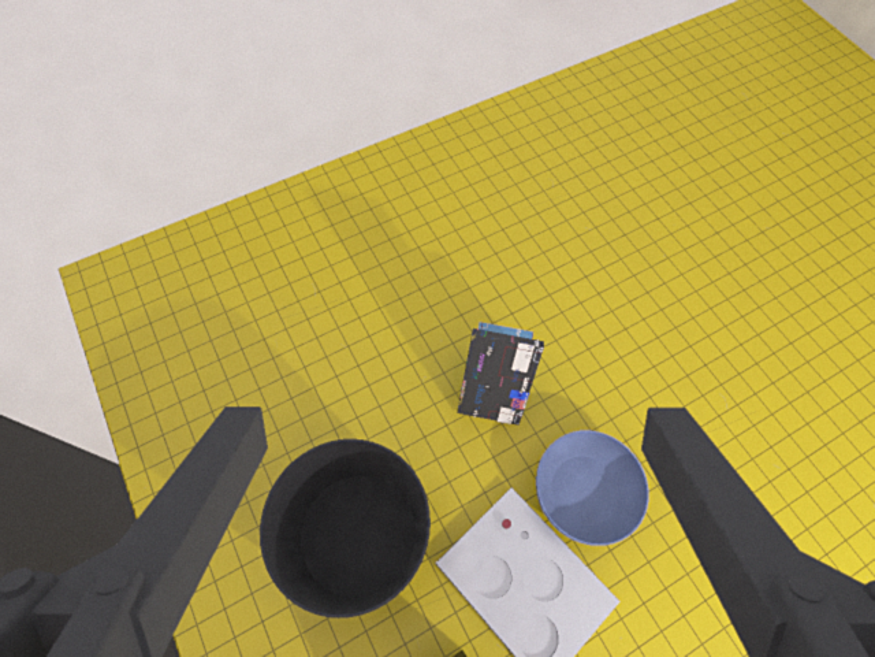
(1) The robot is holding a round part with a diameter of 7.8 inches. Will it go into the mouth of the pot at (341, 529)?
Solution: Nope
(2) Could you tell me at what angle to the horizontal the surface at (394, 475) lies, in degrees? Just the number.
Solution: 81
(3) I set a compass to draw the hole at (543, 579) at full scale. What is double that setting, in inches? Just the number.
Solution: 1.4
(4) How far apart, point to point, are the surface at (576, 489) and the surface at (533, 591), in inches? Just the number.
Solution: 4.0
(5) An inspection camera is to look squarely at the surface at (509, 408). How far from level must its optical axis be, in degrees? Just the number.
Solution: 22
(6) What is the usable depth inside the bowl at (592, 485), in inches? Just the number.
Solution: 1.0
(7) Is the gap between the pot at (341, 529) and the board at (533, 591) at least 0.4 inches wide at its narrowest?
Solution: Yep
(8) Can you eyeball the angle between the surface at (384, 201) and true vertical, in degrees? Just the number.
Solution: 90
